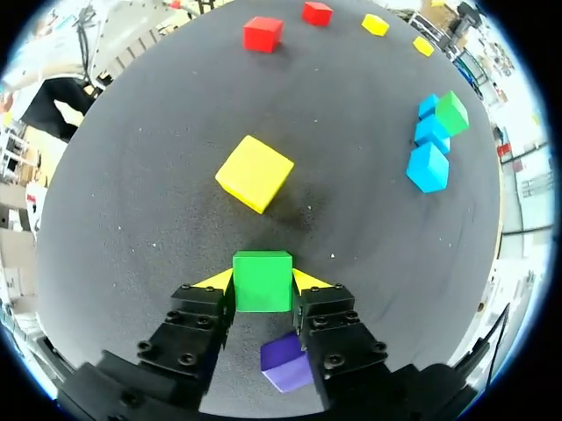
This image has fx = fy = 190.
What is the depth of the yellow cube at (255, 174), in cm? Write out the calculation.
True size ≈ 3.1 cm
Edges: (229, 157), (279, 190)
Size in the image = √((279 − 229)² + (190 − 157)²) = 60 px
Distance from the camera = focal length × true size ÷ size in the image = 190 × 3.1 ÷ 60 = 9.8 cm
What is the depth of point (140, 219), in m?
0.115
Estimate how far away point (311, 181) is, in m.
0.124
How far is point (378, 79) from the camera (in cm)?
14.4
